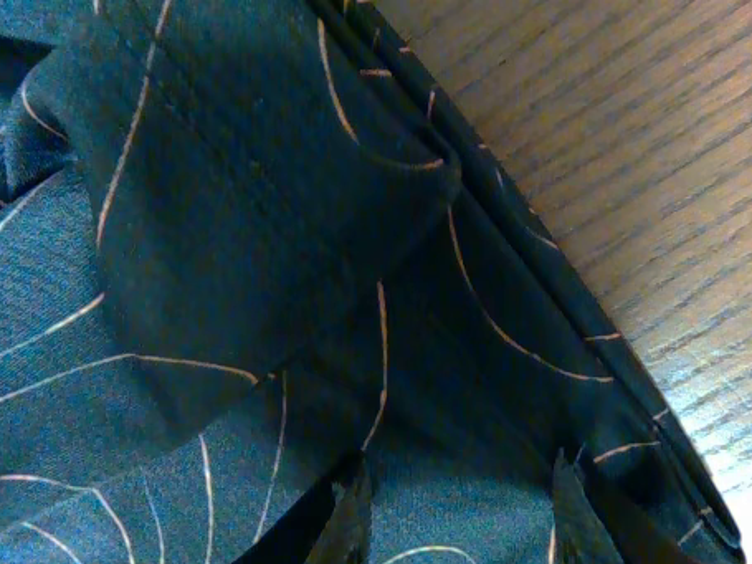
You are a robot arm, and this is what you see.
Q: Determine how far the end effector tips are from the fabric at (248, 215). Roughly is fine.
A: 6 centimeters
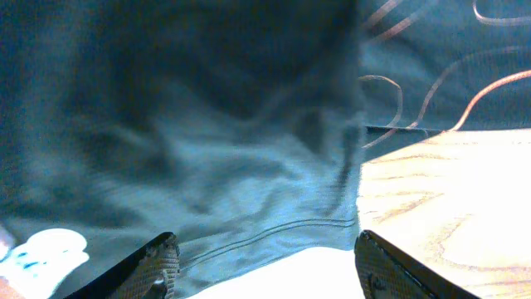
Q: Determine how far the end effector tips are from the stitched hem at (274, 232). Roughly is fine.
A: 5 centimeters
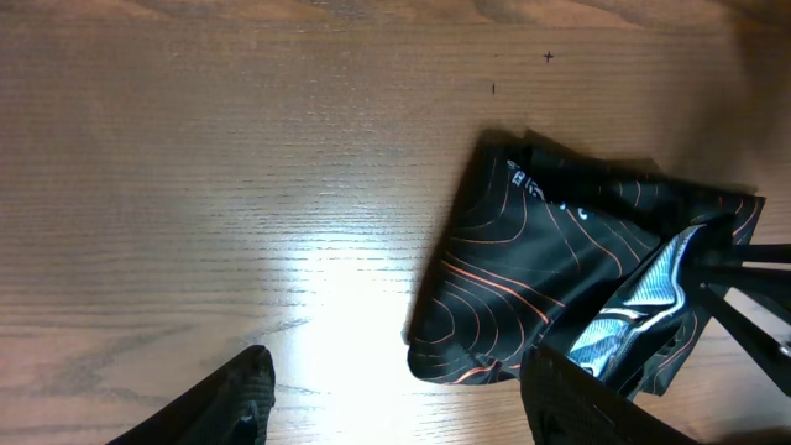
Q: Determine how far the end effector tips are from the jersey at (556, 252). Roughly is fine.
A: 19 centimeters
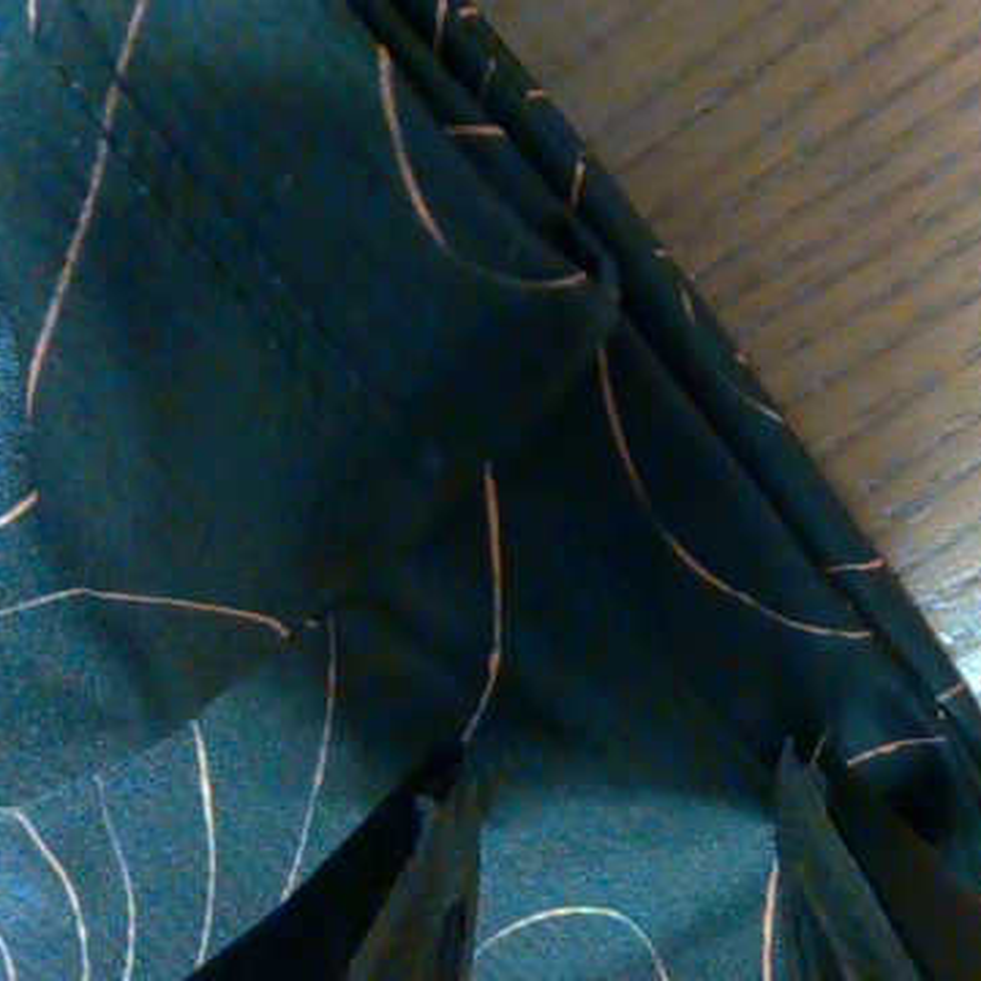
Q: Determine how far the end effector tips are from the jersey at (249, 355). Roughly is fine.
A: 6 centimeters
